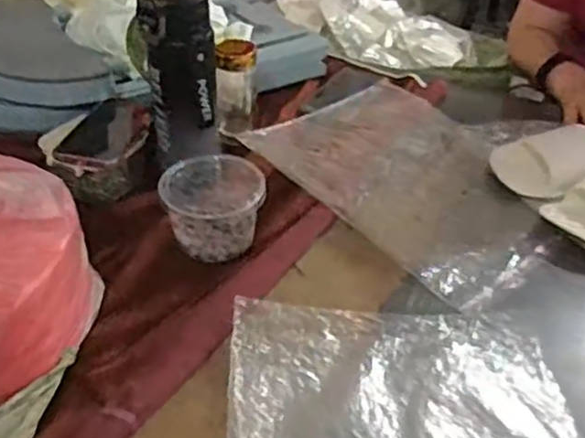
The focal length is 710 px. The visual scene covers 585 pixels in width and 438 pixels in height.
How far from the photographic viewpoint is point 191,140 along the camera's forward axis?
82.8 cm

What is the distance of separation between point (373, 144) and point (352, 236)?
0.564 feet

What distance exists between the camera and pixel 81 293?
65.6 centimetres

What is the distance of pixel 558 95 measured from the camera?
3.311 ft

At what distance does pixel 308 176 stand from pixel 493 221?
0.22m

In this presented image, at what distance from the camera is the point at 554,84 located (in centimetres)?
102.7

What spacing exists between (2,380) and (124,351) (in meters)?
0.11

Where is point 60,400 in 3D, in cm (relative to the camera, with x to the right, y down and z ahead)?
(-20.4, 16.0, 59.8)

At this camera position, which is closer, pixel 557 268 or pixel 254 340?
pixel 254 340

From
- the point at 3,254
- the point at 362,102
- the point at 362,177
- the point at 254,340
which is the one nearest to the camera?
the point at 3,254

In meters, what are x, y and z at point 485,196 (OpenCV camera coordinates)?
(0.226, -0.026, 0.857)

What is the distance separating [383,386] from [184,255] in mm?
267

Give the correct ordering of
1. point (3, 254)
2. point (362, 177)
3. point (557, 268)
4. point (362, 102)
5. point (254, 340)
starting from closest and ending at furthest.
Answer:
point (3, 254), point (254, 340), point (557, 268), point (362, 177), point (362, 102)

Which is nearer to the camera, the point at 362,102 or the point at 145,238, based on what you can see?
the point at 145,238

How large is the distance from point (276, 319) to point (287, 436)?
0.405ft

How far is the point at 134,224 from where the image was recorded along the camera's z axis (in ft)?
2.65

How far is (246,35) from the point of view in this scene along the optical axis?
3.383 feet

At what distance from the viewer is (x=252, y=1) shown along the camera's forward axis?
3.884 ft

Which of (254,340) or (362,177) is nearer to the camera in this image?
(254,340)

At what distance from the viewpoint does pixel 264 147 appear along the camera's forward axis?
0.90 metres

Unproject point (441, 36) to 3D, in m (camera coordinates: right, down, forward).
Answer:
(0.253, -0.313, 1.251)

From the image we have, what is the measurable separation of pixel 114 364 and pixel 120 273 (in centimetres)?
12.8

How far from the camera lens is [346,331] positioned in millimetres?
679
